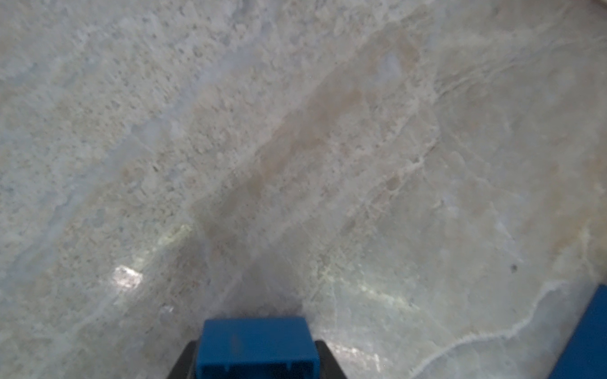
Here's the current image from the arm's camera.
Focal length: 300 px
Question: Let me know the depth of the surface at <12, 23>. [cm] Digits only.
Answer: 7.3

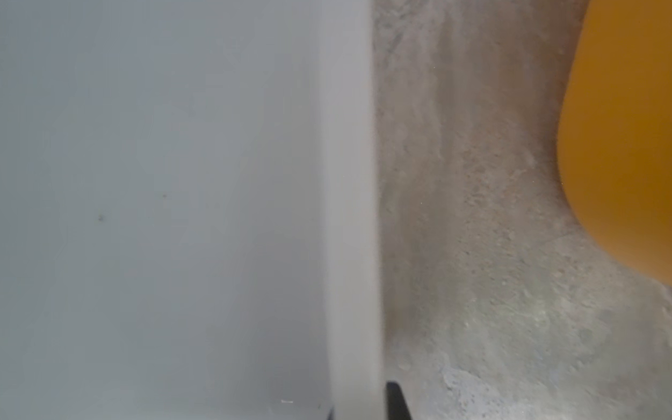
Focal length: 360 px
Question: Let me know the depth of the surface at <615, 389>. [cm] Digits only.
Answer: 11.7

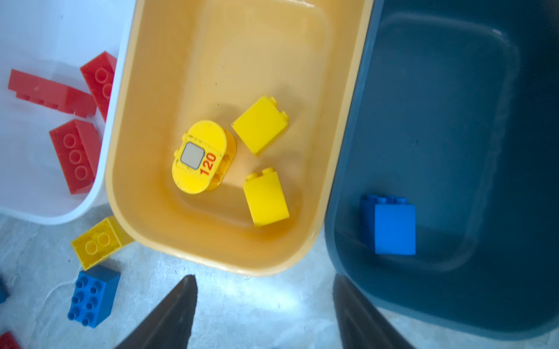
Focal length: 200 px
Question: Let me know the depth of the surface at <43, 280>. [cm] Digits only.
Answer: 22.8

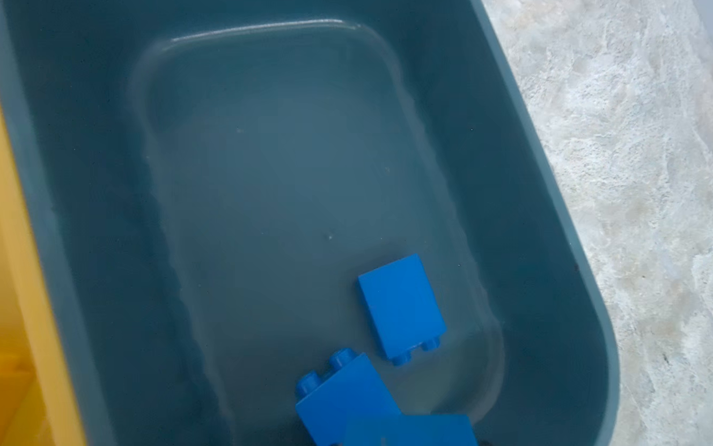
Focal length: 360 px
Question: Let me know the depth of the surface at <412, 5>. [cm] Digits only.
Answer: 18.8

